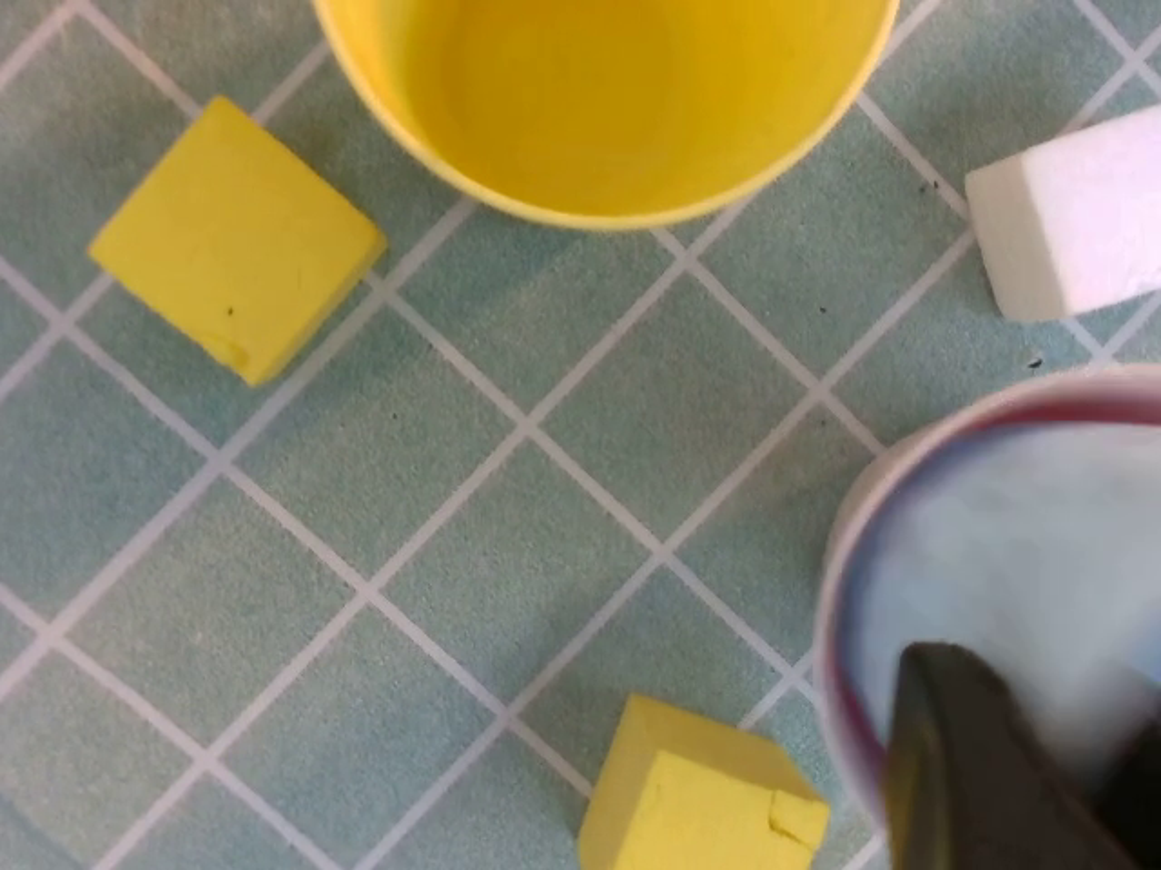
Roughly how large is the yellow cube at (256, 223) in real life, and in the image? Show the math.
Actual size ≈ 3.5 cm
Endpoints: (171, 323), (306, 166)
Size in pixels = √((306 − 171)² + (323 − 166)²) = 207 px
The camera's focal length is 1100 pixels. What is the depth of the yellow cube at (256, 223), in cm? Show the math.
Distance = focal length × actual size / size in pixels = 1100 × 3.5 / 207 = 18.6 cm
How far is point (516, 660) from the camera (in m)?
0.235
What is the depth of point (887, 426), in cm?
24.0
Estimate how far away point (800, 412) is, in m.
0.238
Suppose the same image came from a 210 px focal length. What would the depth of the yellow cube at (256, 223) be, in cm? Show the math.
Distance = focal length × actual size / size in pixels = 210 × 3.5 / 207 = 3.6 cm
